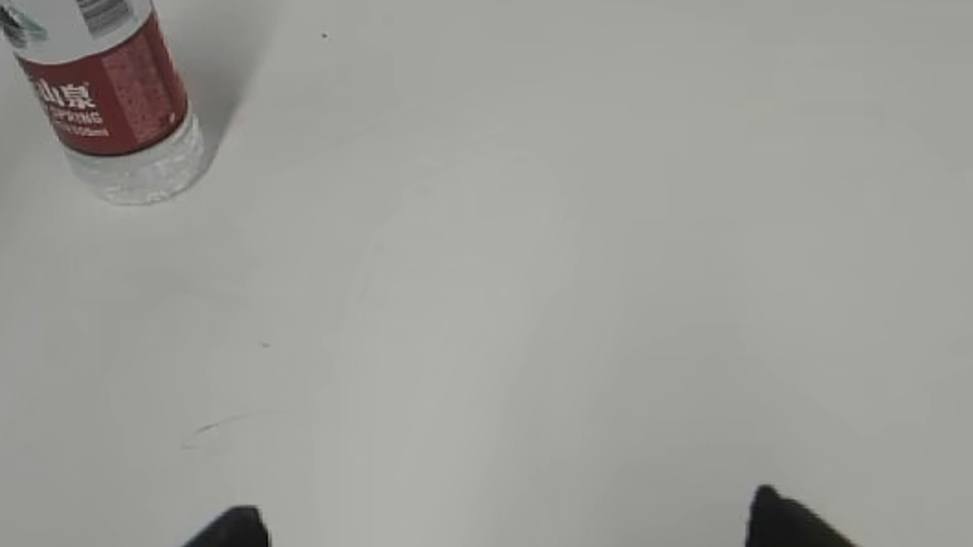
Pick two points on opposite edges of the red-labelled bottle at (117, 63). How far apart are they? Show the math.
Physical span ≈ 5.8 cm
Endpoints: (37, 97), (166, 44)
Span in pixels = √((166 − 37)² + (97 − 44)²) = 139 px
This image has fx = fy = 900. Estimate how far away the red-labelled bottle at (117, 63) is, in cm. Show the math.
Depth = focal length × physical span / span in pixels = 900 × 5.8 / 139 = 37.6 cm
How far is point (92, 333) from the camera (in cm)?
40.3
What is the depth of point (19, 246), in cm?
43.0
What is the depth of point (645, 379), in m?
0.390
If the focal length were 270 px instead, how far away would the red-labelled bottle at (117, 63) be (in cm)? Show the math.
Depth = focal length × physical span / span in pixels = 270 × 5.8 / 139 = 11.3 cm
